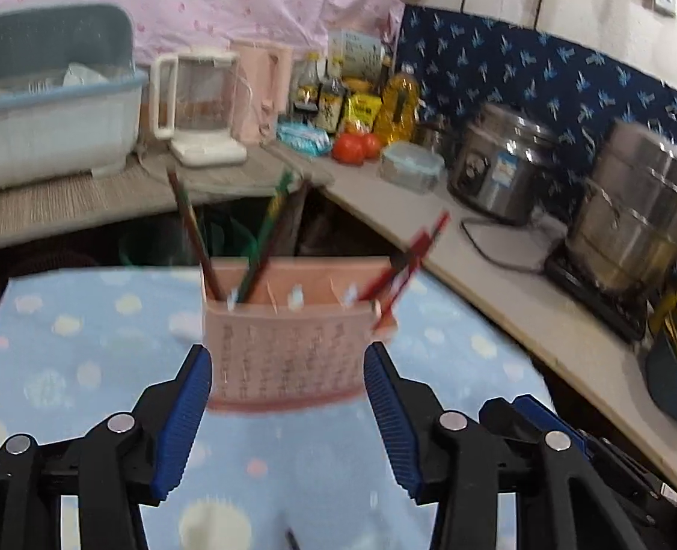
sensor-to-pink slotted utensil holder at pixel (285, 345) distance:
307 mm
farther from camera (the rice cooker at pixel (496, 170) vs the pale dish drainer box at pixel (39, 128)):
the rice cooker
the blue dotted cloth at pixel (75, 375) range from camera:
312 mm
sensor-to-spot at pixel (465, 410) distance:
415 mm
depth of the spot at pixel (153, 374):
353 mm
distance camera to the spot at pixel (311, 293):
363 mm
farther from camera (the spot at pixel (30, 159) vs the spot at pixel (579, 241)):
the spot at pixel (579, 241)
